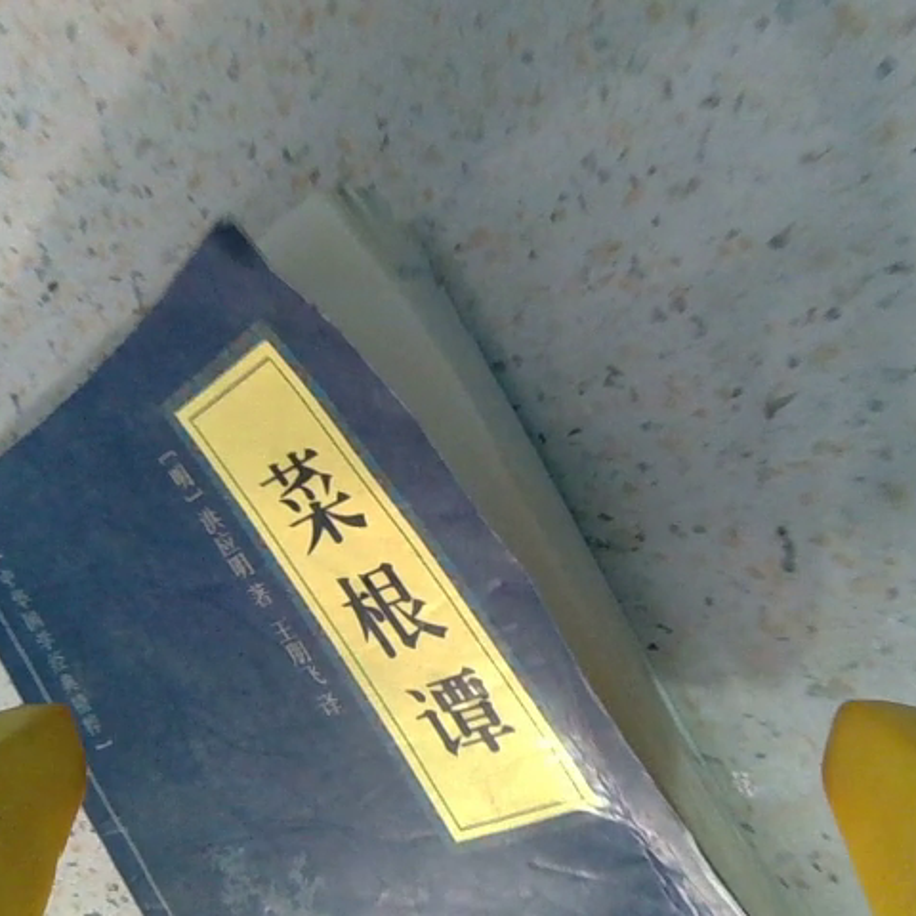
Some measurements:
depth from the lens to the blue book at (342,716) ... 13.5 cm
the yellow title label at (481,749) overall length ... 9.1 cm
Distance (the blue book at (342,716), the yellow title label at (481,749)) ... 2.6 cm
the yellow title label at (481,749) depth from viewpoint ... 12.6 cm
